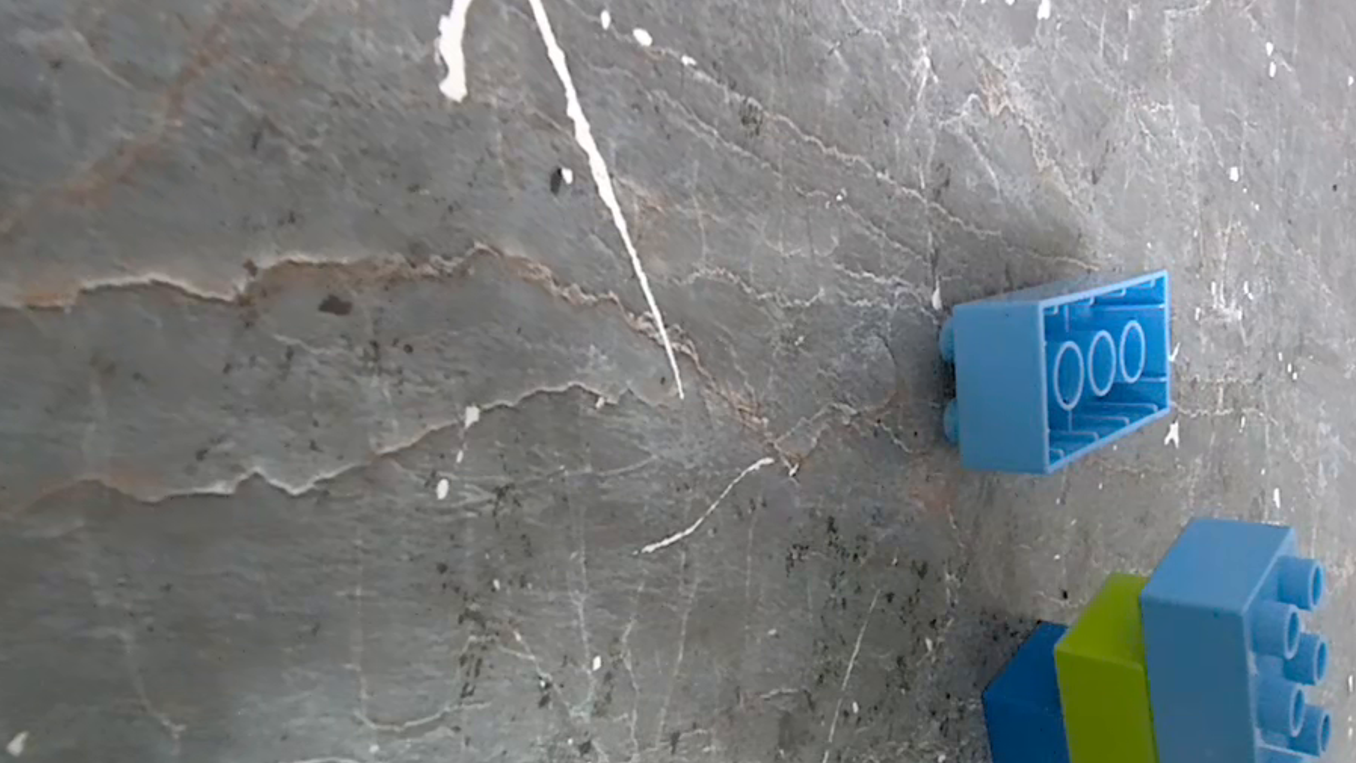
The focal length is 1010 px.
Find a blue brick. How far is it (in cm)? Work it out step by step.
Pixel: (1054, 351)
Opposite edges: (1051, 284), (1062, 465)
Apparent size = √((1062 - 1051)² + (465 - 284)²) = 181 px
True size ≈ 3.5 cm
Distance = focal length · true size / apparent size = 1010 · 3.5 / 181 = 19.5 cm
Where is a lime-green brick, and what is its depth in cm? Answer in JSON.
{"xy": [1106, 679], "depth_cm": 20.8}
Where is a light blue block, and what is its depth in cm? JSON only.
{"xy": [1235, 653], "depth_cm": 18.7}
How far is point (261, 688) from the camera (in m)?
0.12
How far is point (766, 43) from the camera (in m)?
0.17
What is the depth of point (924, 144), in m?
0.20
